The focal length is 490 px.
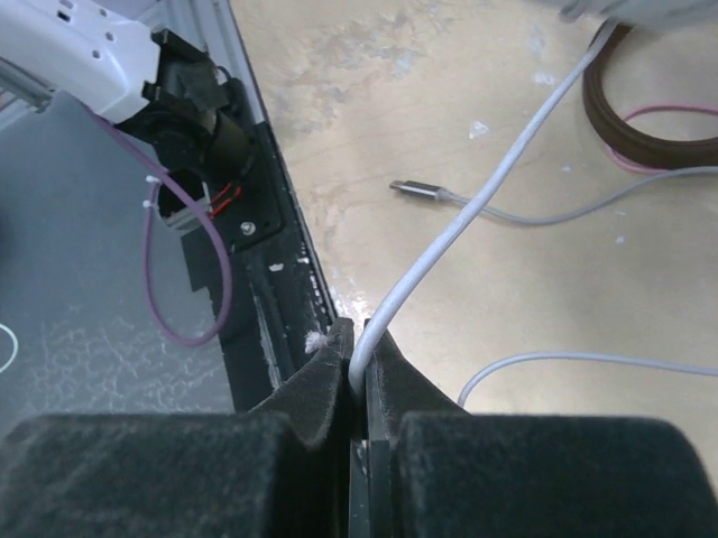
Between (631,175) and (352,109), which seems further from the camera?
(352,109)

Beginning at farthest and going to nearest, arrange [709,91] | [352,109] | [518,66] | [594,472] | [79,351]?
[79,351] > [352,109] > [518,66] > [709,91] > [594,472]

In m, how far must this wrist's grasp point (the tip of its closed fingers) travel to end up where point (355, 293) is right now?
0.285

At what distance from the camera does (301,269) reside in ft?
1.500

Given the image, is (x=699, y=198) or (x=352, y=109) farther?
(x=352, y=109)

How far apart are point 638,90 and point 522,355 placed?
23.3 cm

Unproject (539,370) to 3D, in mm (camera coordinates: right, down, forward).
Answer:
(135, 76, 361)

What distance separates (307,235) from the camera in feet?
1.560

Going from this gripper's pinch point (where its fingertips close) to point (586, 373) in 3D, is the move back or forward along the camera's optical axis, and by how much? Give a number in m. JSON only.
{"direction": "forward", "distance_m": 0.199}

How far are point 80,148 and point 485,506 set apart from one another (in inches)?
27.88

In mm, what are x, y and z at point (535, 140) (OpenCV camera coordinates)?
(148, -108, 407)

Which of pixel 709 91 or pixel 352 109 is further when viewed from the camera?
pixel 352 109

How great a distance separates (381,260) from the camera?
0.433 metres

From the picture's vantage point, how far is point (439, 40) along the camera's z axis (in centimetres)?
46.8

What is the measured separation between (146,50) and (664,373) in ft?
1.439

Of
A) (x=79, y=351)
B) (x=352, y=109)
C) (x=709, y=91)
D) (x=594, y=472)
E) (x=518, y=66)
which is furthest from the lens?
(x=79, y=351)

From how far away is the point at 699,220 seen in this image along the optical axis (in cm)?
34.6

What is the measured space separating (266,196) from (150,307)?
0.168 meters

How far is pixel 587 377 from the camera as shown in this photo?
1.142ft

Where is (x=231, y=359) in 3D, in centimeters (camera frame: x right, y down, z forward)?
(-11.9, 8.4, 45.5)

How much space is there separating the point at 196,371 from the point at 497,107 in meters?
0.369

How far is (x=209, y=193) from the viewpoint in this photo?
1.664ft

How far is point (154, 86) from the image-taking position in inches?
14.42

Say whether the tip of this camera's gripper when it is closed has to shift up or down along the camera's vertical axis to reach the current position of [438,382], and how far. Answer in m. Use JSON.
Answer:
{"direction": "down", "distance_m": 0.073}

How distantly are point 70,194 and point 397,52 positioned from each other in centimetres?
42.8

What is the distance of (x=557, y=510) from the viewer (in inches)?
1.18

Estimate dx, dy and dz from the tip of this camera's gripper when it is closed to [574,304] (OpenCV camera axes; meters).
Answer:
(0.163, 0.009, 0.214)
